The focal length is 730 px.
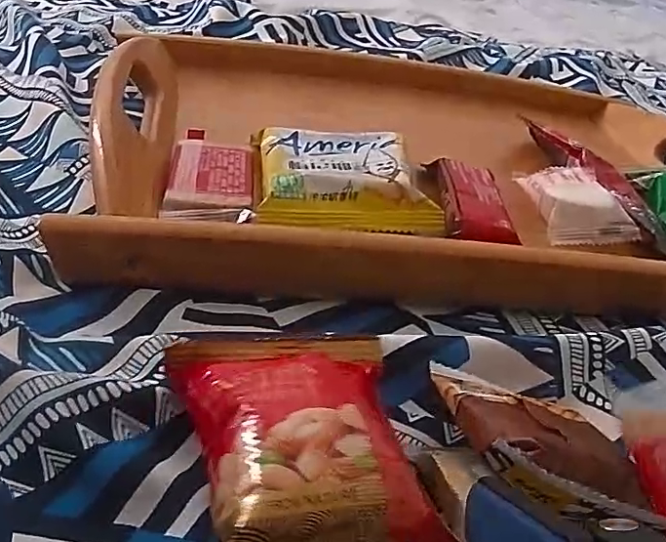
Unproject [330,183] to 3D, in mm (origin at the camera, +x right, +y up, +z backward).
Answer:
(-1, 36, -294)

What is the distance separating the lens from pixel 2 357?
185 millimetres

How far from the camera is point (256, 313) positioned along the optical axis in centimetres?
24.9

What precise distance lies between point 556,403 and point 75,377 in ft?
0.50

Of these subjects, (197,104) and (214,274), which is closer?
(214,274)

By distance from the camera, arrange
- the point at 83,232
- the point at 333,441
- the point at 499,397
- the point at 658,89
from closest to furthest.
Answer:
the point at 333,441 < the point at 499,397 < the point at 83,232 < the point at 658,89

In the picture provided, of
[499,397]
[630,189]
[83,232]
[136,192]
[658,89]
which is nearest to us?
[499,397]

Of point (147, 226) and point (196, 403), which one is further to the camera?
point (147, 226)

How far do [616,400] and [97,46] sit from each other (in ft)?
1.34

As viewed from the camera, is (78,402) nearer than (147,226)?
Yes

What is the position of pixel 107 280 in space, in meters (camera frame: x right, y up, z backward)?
(-0.077, -0.003, -0.243)

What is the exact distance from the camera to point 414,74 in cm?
47.7

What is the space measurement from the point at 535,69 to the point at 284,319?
437 millimetres

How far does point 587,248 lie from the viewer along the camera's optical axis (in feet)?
1.05

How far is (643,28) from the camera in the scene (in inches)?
39.16

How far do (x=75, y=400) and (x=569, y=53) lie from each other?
617mm

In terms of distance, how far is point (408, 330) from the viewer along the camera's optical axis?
257 mm

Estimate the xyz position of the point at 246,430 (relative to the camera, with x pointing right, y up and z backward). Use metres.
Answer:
(-0.019, -0.036, -0.160)

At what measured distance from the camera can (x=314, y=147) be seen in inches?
12.82

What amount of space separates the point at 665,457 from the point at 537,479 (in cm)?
4.7

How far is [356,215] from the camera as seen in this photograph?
0.953ft

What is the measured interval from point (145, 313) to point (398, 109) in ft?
0.82

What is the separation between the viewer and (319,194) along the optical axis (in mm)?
292
